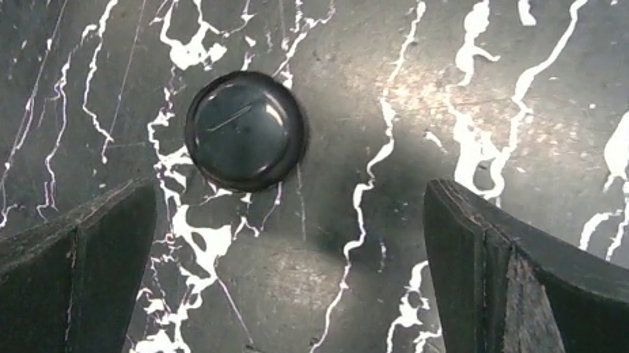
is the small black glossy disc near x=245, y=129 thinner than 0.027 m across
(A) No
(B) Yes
A

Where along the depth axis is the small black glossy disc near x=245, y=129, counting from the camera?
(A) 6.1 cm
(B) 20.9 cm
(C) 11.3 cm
B

